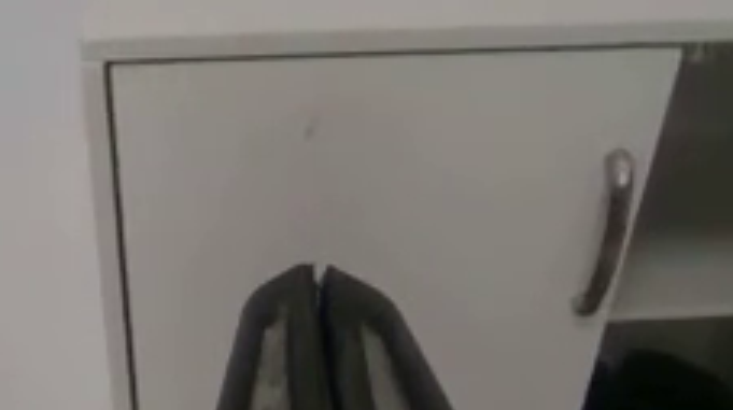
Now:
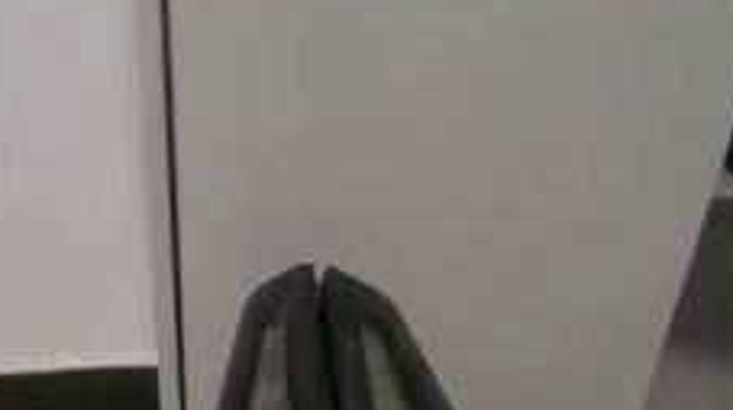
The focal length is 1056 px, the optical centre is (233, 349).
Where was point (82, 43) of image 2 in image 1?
[87, 372]
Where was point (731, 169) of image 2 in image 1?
out of view
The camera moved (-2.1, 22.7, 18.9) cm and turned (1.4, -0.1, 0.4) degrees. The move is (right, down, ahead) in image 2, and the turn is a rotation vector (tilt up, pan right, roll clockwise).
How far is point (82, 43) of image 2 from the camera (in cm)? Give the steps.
In image 1: (87, 372)
Lens distortion: small
With the camera's turn undone = (87, 372) rotated by (-1.4, 0.1, -0.4) degrees = (89, 399)
Disparity in y = 399 - 43 = 356 px
Pixels from centre = 399 - 349 = 50 px
Depth = (focal length * move down - pixels from centre * move ahead) / disparity = (1056 * 22.7 - 50 * 18.9) / 356 = (23971.2 - 945) / 356 = 23026.2 / 356 = 64.7 cm
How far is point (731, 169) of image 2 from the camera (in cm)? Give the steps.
In image 1: out of view, so can't triangulate
Depth: about 53.0 cm
